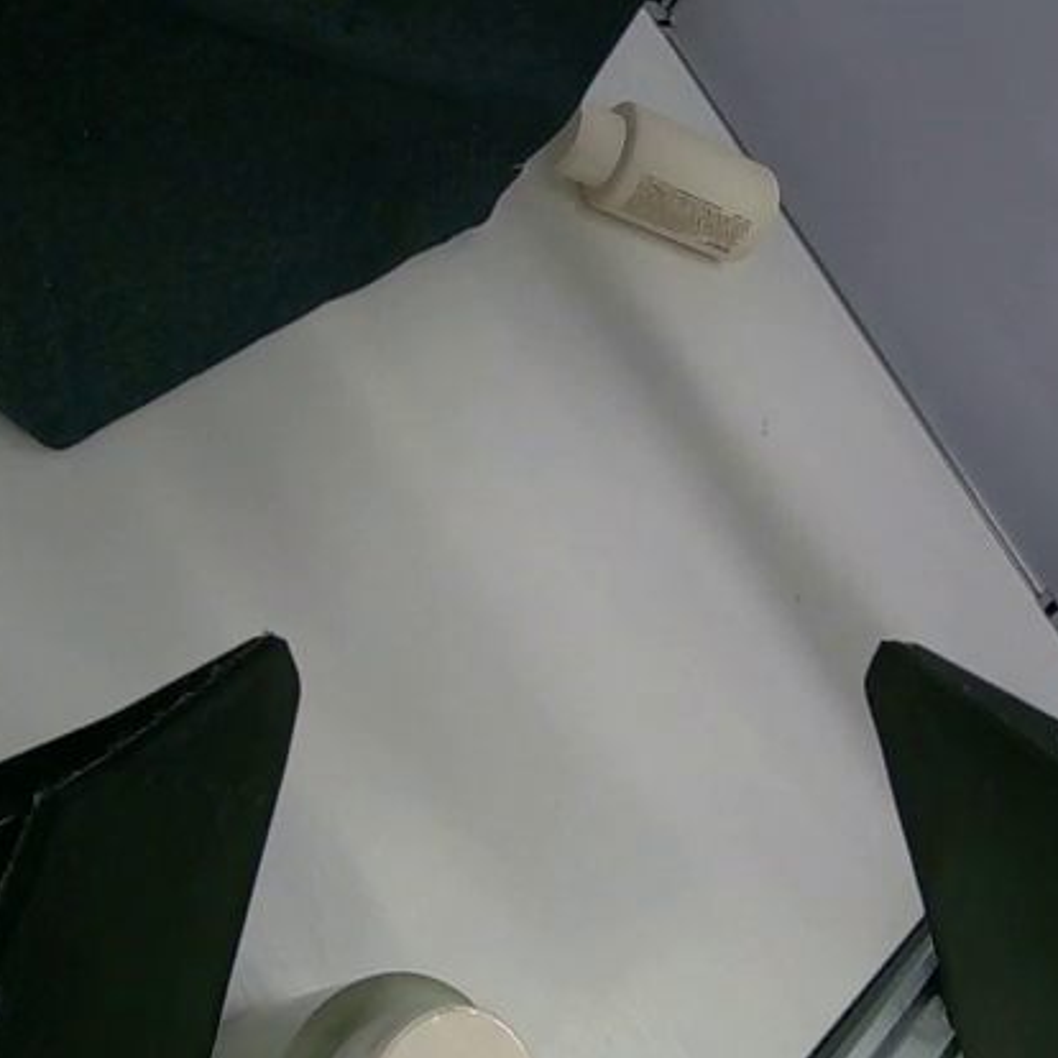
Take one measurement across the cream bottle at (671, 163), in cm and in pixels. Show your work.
True size: about 6.7 cm
Endpoints: (644, 226), (687, 127)
Size in the image = sqrt((687 - 644)^2 + (226 - 127)^2) = 108 px
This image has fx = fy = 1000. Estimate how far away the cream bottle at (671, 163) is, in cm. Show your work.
Depth = focal length * true size / size in the image = 1000 * 6.7 / 108 = 62.0 cm
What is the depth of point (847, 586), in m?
0.647
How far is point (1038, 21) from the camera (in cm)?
71.6
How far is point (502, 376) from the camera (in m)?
0.561
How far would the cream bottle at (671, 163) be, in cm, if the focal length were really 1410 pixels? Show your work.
Depth = focal length * true size / size in the image = 1410 * 6.7 / 108 = 87.5 cm
